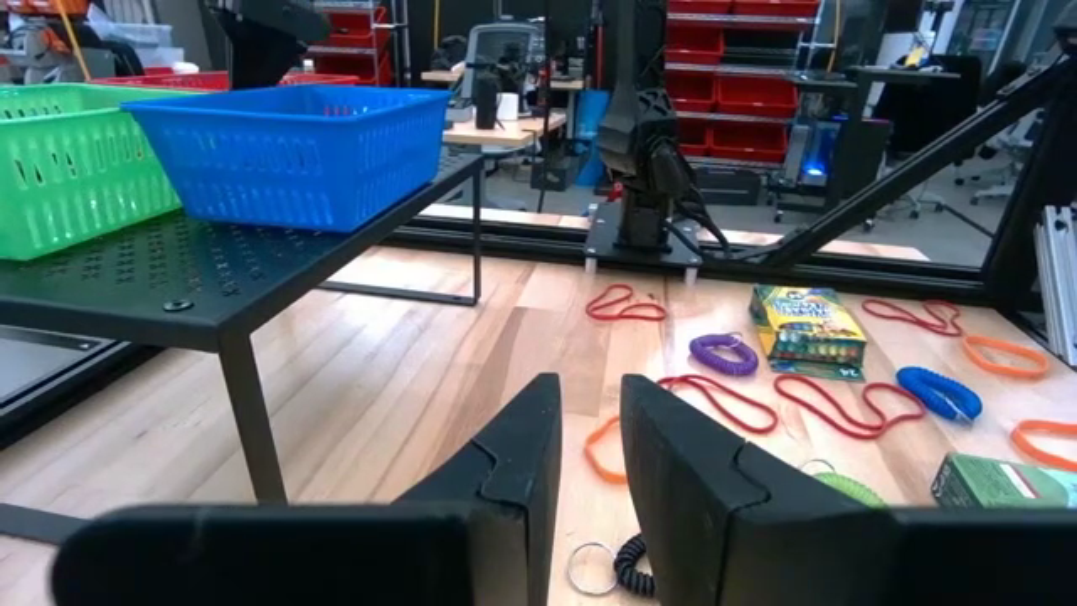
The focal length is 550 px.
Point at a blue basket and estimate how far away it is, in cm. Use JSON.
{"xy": [290, 157], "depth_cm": 24.3}
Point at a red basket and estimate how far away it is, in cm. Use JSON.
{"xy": [746, 95], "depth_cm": 385.5}
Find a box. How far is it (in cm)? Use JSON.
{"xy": [813, 339], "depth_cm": 43.0}
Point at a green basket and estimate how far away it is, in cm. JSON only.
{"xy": [84, 182], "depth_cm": 23.6}
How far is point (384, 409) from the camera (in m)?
0.366
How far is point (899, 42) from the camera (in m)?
3.401
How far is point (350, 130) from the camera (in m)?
0.238
